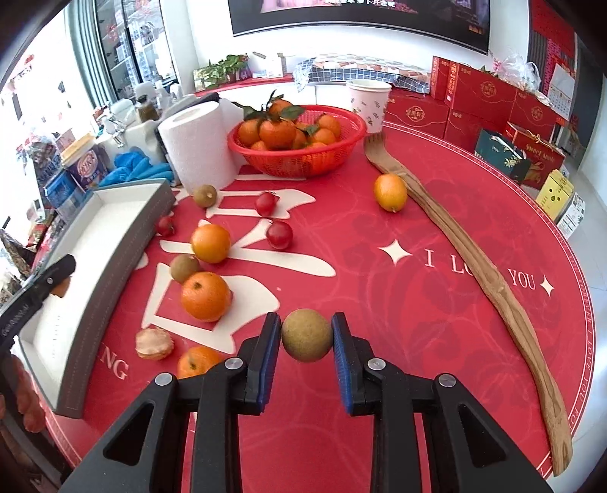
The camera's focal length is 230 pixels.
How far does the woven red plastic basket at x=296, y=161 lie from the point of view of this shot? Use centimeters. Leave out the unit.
22.4
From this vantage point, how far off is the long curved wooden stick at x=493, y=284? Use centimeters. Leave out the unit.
15.3
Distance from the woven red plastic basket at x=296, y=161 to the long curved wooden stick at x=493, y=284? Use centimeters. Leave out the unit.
22.2
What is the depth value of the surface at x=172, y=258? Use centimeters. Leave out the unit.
20.7
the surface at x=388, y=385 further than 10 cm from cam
No
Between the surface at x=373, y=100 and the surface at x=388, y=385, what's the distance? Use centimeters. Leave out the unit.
36.3
